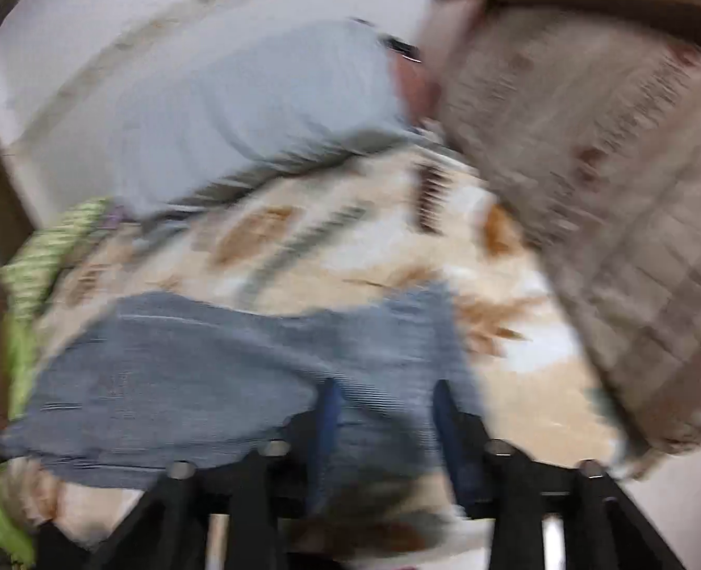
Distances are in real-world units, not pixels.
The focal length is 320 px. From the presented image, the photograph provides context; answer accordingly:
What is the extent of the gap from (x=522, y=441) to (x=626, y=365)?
0.316 ft

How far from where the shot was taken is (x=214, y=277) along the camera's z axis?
430 mm

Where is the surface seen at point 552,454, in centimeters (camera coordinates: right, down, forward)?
(14.2, 12.0, 17.1)

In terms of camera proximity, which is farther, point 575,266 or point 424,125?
point 424,125

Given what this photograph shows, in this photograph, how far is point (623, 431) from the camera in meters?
0.159

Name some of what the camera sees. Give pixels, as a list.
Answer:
- pants [207,363]

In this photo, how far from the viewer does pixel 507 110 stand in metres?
0.379

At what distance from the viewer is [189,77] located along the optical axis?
567 millimetres

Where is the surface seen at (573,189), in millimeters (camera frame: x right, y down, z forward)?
(216, -99, 251)

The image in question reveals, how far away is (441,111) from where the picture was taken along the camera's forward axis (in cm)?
58.0

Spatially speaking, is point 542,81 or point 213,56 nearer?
point 542,81

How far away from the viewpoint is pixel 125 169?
1.887ft

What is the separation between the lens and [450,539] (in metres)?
0.161

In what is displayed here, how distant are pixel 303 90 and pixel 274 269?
382 mm

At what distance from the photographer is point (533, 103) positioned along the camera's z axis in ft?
1.072

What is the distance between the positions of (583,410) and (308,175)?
1.901ft

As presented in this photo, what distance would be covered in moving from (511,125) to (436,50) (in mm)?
451

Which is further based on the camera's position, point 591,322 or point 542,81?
point 542,81
